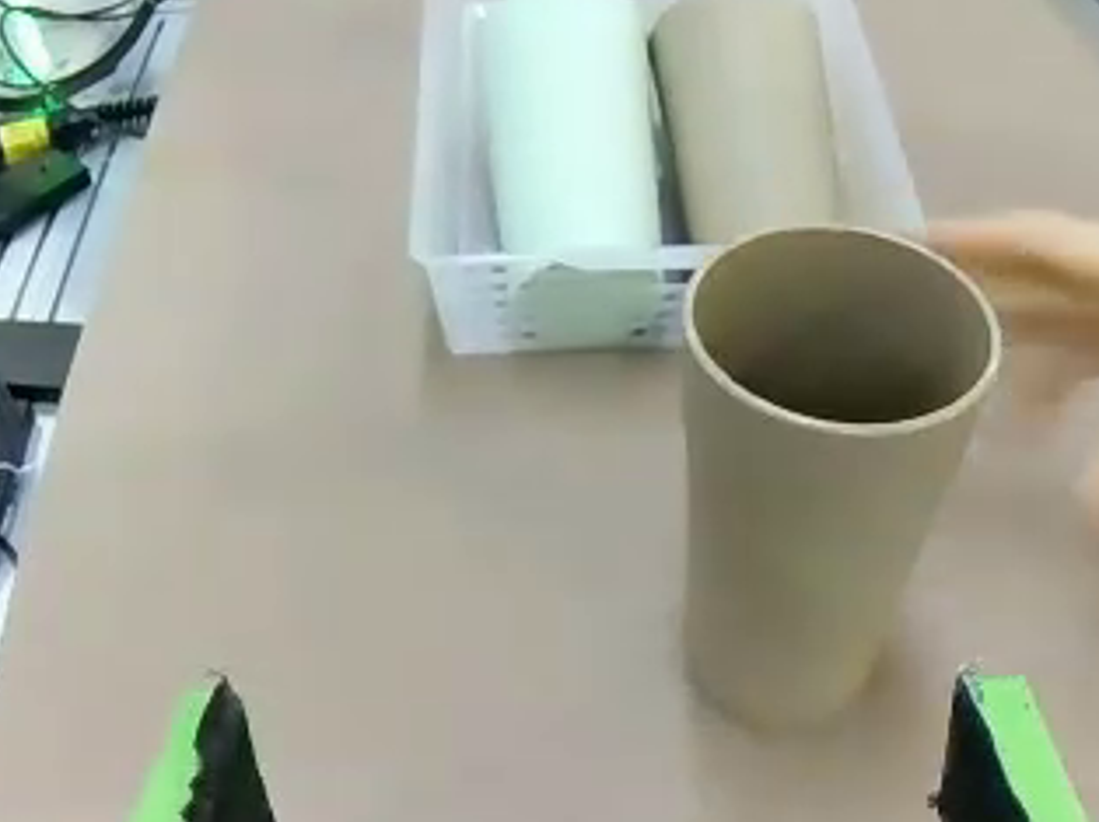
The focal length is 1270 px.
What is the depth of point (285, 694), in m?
0.431
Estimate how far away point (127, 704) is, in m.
0.423
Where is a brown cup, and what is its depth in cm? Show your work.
Pixel: (841, 344)
Edge pixels: (688, 473), (947, 482)
Size in pixels = √((947 - 688)² + (482 - 473)²) = 259 px
Real size ≈ 7.3 cm
Distance = focal length · real size / size in pixels = 1270 · 7.3 / 259 = 35.8 cm
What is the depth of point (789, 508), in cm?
33.9
